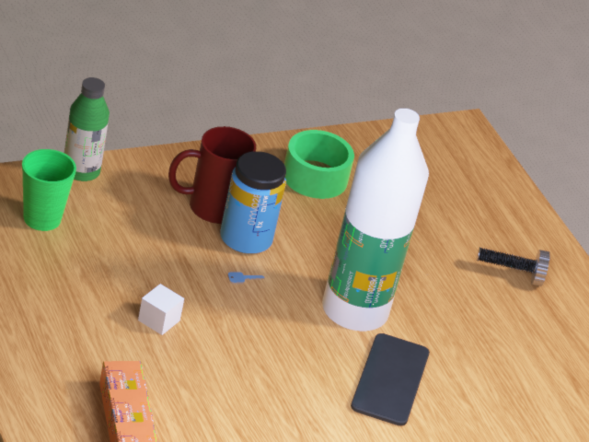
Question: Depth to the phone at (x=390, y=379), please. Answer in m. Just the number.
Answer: 2.49

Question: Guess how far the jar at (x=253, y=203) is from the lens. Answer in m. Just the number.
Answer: 2.58

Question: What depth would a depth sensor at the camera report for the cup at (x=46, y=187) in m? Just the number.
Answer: 2.54

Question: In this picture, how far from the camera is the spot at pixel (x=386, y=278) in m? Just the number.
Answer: 2.51

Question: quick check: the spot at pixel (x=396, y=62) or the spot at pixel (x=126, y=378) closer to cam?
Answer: spot at pixel (x=126, y=378)

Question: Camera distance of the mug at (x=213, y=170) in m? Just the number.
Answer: 2.62

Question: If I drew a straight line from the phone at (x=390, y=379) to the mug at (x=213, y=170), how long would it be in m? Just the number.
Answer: 0.37

